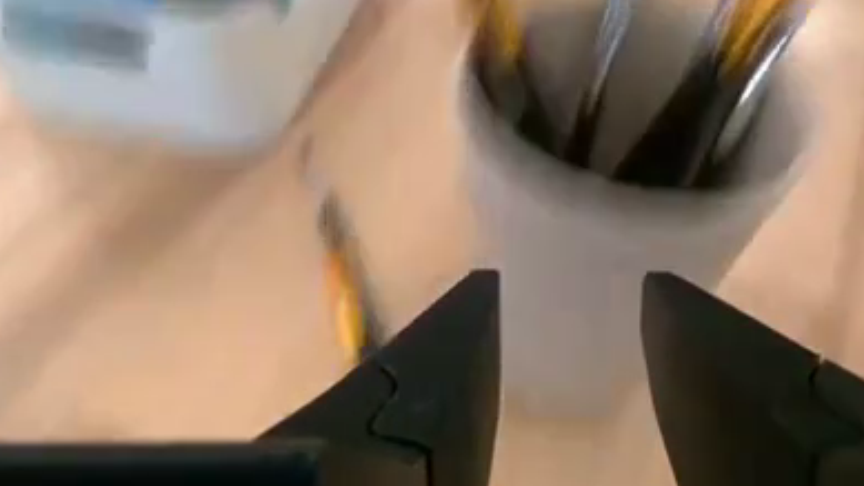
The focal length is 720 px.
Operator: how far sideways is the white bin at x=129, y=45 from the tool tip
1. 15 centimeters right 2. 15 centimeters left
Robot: 2.
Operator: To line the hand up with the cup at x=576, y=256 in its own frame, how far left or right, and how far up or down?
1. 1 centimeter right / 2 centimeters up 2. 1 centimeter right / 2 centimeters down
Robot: 2.
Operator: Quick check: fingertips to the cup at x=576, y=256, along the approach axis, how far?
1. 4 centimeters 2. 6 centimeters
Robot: 2.
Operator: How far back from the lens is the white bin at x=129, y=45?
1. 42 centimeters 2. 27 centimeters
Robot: 2.
